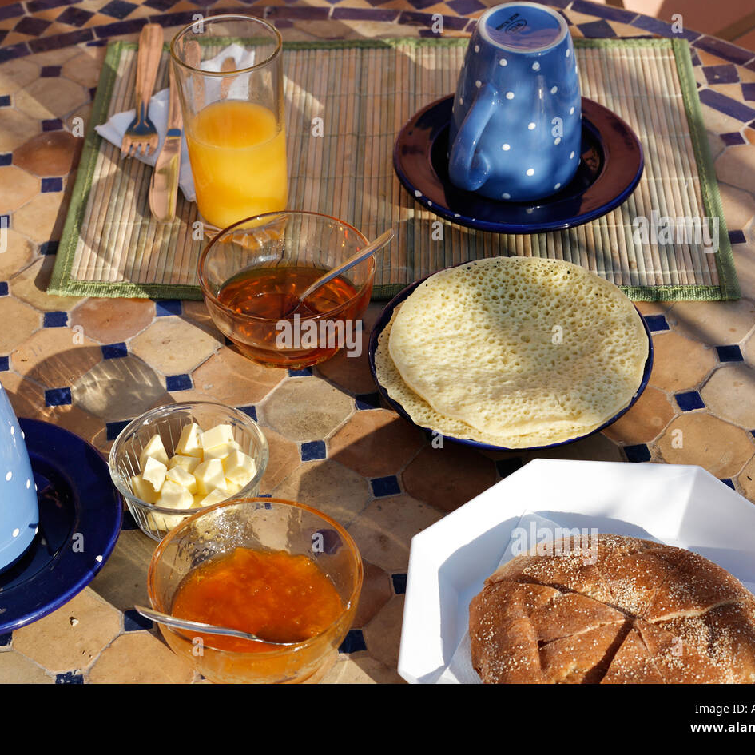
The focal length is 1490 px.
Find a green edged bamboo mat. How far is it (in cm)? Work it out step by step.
Pixel: (376, 188)
Endpoints: (75, 188), (709, 163)
Span in pixels = √((709 − 75)² + (188 − 163)²) = 634 px
Real span ≈ 43.2 cm
Depth = focal length × real span / span in pixels = 1490 × 43.2 / 634 = 101.5 cm
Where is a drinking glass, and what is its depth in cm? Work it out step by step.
Pixel: (234, 115)
Endpoints: (224, 15), (242, 216)
Span in pixels = √((242 − 224)² + (216 − 15)²) = 202 px
Real span ≈ 12.7 cm
Depth = focal length × real span / span in pixels = 1490 × 12.7 / 202 = 93.7 cm
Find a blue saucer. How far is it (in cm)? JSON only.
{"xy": [8, 590], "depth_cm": 73.1}
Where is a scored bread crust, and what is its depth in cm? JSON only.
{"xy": [620, 617], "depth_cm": 69.8}
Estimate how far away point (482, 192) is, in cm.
93.7
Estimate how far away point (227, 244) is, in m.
0.911
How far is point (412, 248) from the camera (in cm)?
96.1
